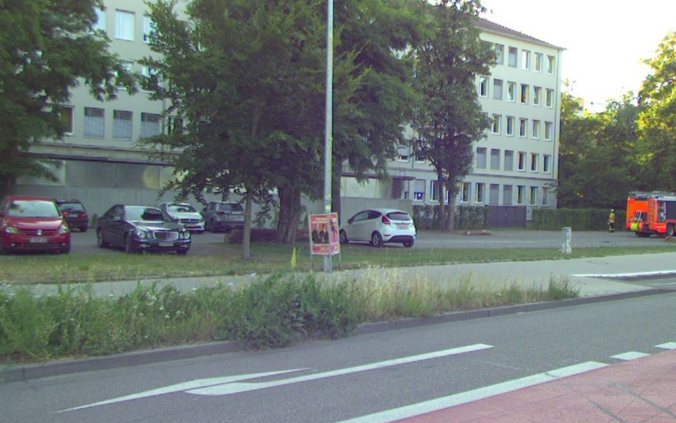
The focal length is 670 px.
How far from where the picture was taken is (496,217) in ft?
167

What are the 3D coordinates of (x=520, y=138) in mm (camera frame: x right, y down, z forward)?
(17823, -6826, 64275)

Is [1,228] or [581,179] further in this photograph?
[581,179]

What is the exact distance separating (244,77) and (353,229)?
11.3 meters

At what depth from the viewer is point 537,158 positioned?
6619cm

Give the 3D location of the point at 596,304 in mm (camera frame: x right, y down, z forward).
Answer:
(4609, 1593, 11685)

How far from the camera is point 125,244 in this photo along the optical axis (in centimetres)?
2015

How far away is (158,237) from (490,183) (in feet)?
155

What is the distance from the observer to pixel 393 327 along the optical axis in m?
9.30

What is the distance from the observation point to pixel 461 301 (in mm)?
10647

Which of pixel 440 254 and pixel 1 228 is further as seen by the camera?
pixel 440 254

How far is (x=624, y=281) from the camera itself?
1449 cm

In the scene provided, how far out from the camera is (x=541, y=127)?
216 feet

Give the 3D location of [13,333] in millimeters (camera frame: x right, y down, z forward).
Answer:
(-3228, 1179, 6865)

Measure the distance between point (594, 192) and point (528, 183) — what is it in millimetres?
6225

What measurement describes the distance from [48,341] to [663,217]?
47.0m

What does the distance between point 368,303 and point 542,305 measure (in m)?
3.66

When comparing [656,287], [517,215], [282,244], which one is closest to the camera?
[656,287]

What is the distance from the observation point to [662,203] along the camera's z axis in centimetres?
4558

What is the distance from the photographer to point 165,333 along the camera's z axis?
25.3 feet

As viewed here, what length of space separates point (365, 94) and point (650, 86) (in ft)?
191

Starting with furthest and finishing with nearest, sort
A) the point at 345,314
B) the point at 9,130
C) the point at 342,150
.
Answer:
the point at 9,130, the point at 342,150, the point at 345,314

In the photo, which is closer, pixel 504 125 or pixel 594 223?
pixel 594 223
